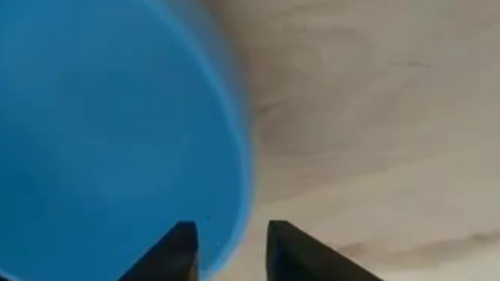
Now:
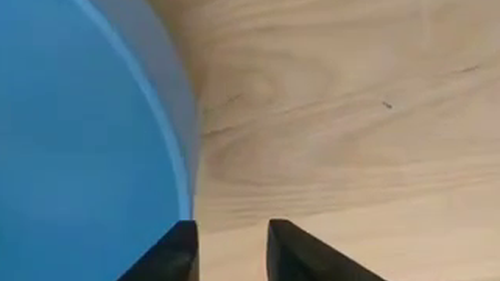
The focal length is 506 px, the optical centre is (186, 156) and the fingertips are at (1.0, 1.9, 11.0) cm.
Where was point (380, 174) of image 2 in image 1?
[416, 130]
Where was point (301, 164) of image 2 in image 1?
[346, 129]
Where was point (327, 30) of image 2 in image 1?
[353, 3]
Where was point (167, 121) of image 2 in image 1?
[231, 106]
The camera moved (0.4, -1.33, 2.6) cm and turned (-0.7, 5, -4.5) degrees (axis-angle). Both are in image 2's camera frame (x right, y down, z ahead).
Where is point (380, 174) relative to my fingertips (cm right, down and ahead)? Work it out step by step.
In image 1: (416, 130)
Lens distortion: small
With the camera's turn undone = (416, 130) rotated by (0.7, -5, 4.5) degrees = (366, 141)
Shift in y = 141 - 174 = -33 px
Pixels from centre = 141 - 156 = -15 px
Depth = (focal length * move down - pixels from centre * move ahead) / shift = (506 * (-1.33) - (-15) * 2.6) / (-33) = (-672.98 - (-39)) / (-33) = -633.98 / (-33) = 19.2 cm
Right of the camera = (x - centre x) * depth / focal length = (380 - 186) * 19.2 / 506 = 7.4 cm
Down from the camera = (y - centre y) * depth / focal length = (174 - 156) * 19.2 / 506 = 0.7 cm
Offset = (right, down, depth) - fingertips = (7.4, 0.7, 19.2) - (1.0, 1.9, 11.0) = (6.4, -1.2, 8.2) cm
Between the fingers? no
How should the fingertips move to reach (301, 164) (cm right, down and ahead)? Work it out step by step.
In image 1: (346, 129)
Lens distortion: small
With the camera's turn undone = (346, 129) rotated by (0.7, -5, 4.5) degrees = (301, 134)
Shift in y = 134 - 164 = -30 px
Pixels from centre = 134 - 156 = -22 px
Depth = (focal length * move down - pixels from centre * move ahead) / shift = (506 * (-1.33) - (-22) * 2.6) / (-30) = (-672.98 - (-57.2)) / (-30) = -615.78 / (-30) = 20.5 cm
Right of the camera = (x - centre x) * depth / focal length = (301 - 186) * 20.5 / 506 = 4.7 cm
Down from the camera = (y - centre y) * depth / focal length = (164 - 156) * 20.5 / 506 = 0.3 cm
Offset = (right, down, depth) - fingertips = (4.7, 0.3, 20.5) - (1.0, 1.9, 11.0) = (3.7, -1.6, 9.5) cm
Between the fingers? no
